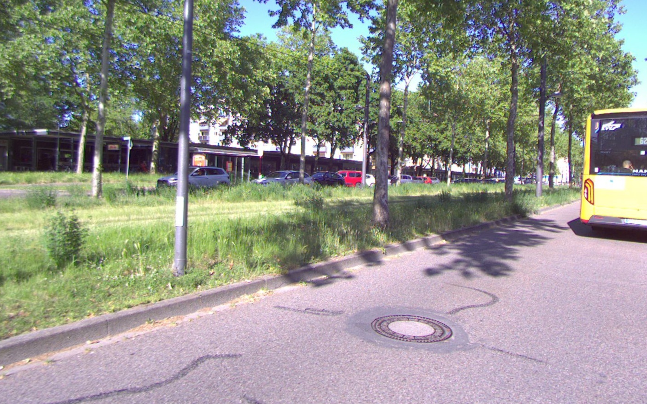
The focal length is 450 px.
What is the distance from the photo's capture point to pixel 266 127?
155ft

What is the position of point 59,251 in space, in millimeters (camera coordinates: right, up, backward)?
(-3320, -594, -5736)

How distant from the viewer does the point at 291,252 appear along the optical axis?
6.64 meters

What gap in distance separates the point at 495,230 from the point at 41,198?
12.8 m

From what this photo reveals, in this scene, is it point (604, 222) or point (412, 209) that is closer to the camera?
point (604, 222)

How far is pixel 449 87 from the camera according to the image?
45.2 m

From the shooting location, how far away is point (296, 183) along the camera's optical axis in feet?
76.1

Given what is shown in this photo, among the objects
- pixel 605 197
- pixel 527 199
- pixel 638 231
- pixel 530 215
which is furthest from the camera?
pixel 527 199

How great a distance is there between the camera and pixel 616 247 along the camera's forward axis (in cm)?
984

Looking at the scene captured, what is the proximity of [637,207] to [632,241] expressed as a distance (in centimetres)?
81

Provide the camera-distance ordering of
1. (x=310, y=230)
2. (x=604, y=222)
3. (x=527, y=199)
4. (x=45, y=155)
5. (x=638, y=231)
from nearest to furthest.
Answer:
1. (x=310, y=230)
2. (x=604, y=222)
3. (x=638, y=231)
4. (x=527, y=199)
5. (x=45, y=155)

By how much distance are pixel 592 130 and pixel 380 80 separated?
5634 mm

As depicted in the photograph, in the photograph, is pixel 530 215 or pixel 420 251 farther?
pixel 530 215

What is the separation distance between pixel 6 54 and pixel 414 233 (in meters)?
30.0

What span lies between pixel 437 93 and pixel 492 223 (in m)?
35.2

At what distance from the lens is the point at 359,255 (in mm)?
7493

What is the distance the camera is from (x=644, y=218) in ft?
35.7

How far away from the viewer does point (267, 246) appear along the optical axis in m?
6.91

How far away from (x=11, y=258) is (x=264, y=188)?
15.6m

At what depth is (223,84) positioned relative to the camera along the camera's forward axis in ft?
118

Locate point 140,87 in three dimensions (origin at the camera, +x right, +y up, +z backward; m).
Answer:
(-17.26, 10.35, -42.17)

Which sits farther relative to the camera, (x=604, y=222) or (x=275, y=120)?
(x=275, y=120)

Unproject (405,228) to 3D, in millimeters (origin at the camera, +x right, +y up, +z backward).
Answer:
(1810, -558, -9928)
